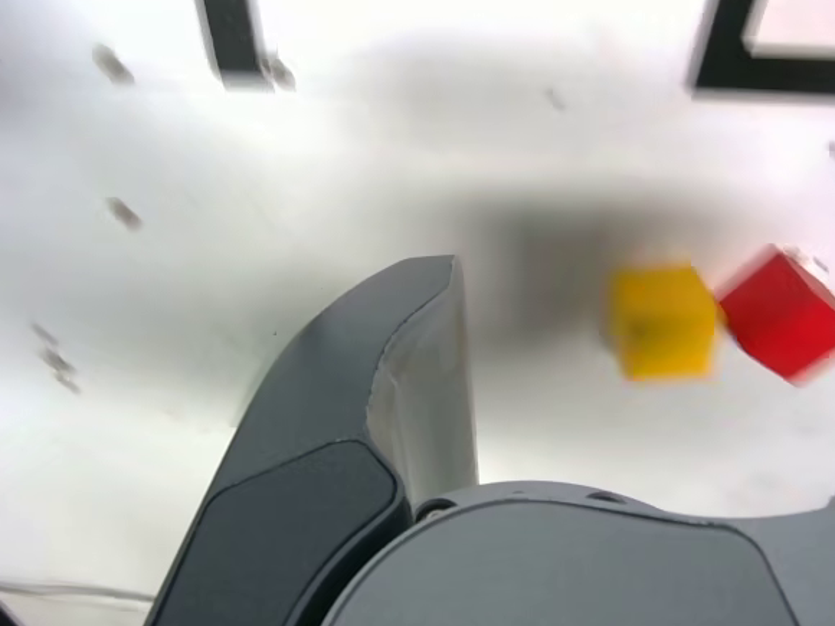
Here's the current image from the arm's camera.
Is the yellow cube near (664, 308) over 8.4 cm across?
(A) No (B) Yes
A

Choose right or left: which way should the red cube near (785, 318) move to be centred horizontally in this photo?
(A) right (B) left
B

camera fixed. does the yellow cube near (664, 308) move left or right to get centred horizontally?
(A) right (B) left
B

